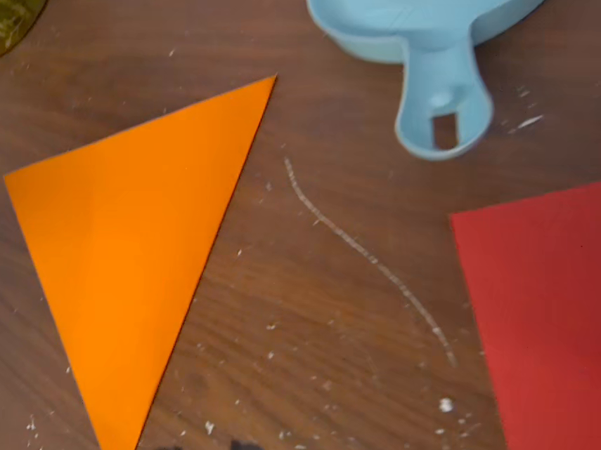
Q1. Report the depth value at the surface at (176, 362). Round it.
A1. roughly 29 cm

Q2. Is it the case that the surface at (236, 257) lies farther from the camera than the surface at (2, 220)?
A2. no

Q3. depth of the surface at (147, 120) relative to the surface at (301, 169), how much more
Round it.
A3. roughly 7 cm

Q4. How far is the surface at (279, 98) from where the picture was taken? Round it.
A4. roughly 33 cm

